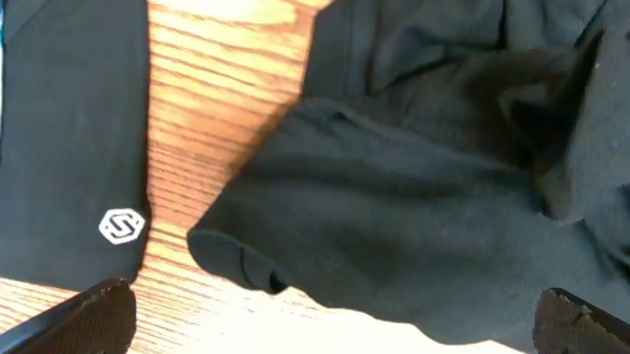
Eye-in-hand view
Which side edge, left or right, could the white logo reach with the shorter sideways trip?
Left
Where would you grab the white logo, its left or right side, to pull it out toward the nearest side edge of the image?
Left
